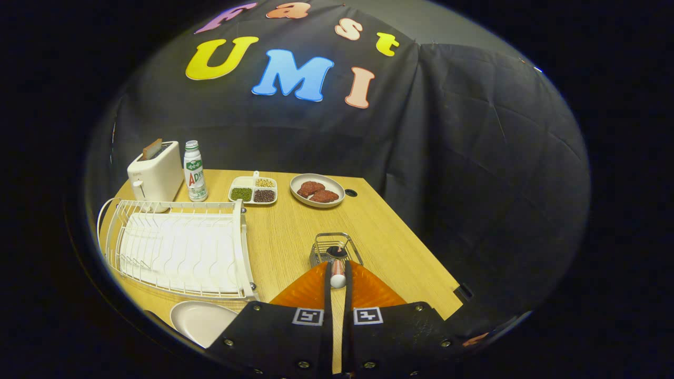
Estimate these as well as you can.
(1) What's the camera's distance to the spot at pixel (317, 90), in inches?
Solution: roughly 26.2 inches
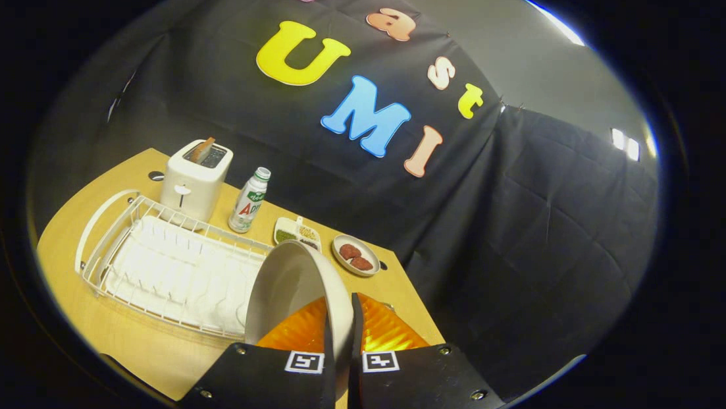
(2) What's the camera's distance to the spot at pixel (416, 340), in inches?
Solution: roughly 3.1 inches
